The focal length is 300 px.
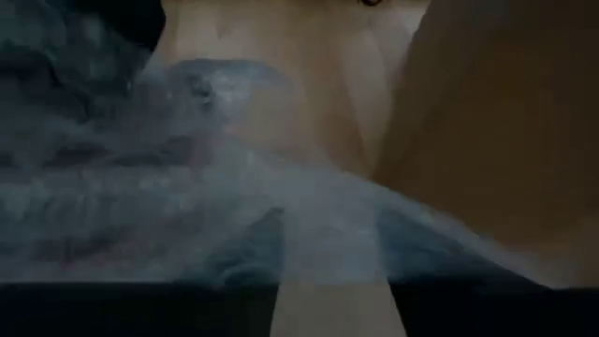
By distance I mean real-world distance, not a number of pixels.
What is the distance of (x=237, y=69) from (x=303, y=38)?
0.09 m

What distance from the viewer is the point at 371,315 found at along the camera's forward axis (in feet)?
0.68

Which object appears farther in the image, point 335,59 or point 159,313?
point 335,59

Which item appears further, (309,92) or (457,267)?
(309,92)

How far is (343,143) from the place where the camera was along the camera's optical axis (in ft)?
0.92

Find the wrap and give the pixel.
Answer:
(234,215)

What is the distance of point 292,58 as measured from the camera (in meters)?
0.32

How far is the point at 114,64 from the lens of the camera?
0.13m

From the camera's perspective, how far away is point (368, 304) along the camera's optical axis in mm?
212

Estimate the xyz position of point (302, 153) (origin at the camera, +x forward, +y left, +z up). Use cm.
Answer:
(27.2, -0.1, 1.5)

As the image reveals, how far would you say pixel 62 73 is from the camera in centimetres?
12.4

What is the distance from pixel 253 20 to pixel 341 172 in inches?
8.18

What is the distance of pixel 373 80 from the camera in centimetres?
32.2

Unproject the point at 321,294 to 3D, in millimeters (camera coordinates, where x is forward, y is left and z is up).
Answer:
(213, -14, -88)

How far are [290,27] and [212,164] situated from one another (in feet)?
0.64

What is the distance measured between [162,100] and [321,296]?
209 mm

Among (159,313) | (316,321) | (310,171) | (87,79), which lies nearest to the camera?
(159,313)

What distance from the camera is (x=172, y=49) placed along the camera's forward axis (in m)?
0.30
